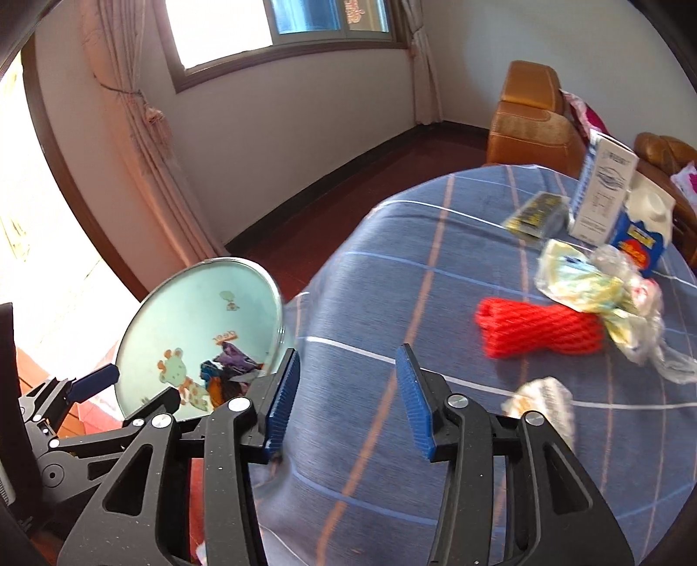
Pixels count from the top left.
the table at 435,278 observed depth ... 22 centimeters
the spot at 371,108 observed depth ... 158 centimeters
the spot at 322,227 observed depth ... 137 centimeters
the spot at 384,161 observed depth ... 185 centimeters
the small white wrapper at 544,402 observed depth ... 12 centimeters
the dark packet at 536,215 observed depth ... 24 centimeters
